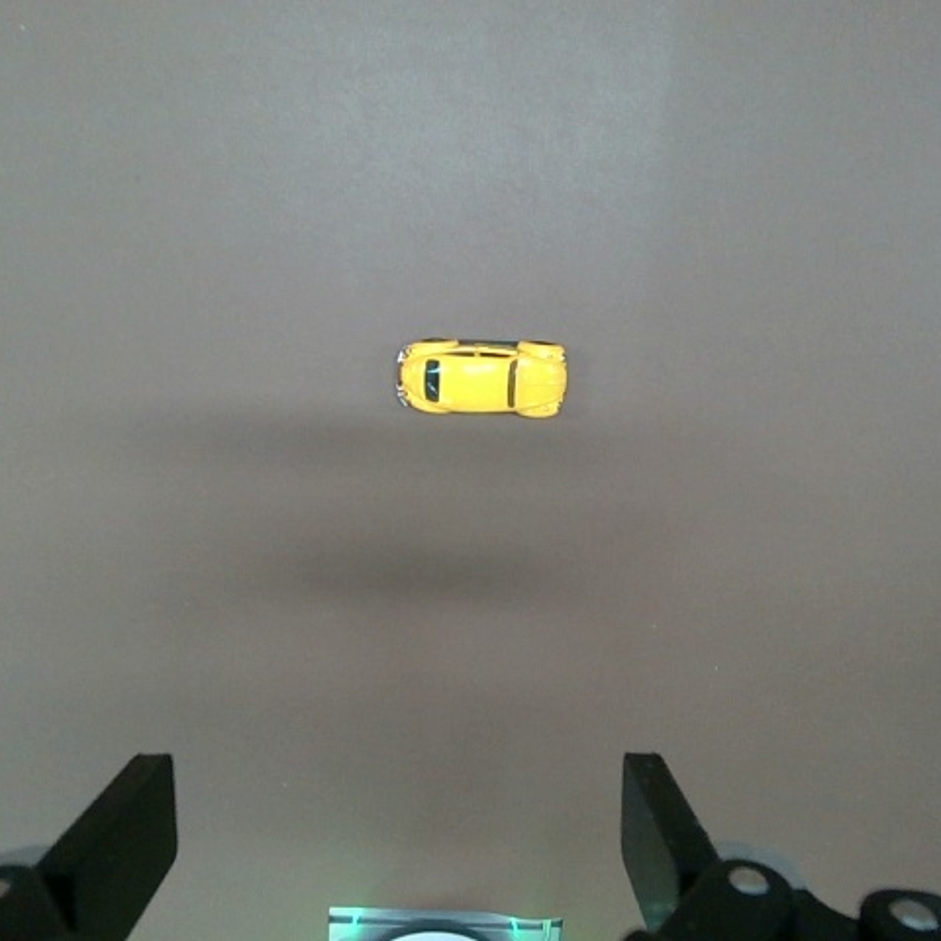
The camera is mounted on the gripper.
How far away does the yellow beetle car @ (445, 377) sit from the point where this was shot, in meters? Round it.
0.47 m
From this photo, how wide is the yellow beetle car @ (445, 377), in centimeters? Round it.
5 cm
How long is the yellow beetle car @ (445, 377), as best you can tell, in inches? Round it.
4 in
